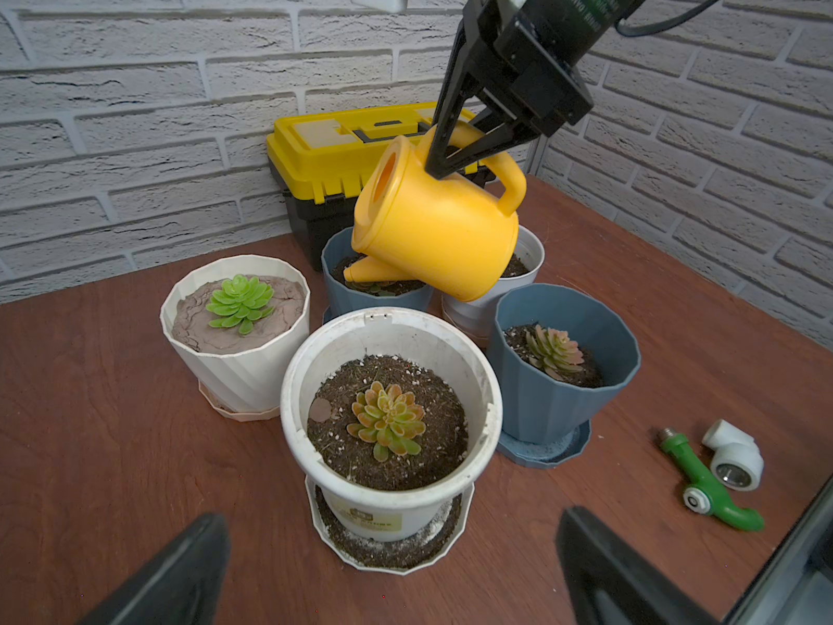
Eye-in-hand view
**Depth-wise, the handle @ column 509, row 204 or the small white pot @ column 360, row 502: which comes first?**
The small white pot

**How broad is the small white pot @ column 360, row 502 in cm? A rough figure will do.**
Approx. 16 cm

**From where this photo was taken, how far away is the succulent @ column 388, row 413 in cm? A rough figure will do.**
Approx. 28 cm

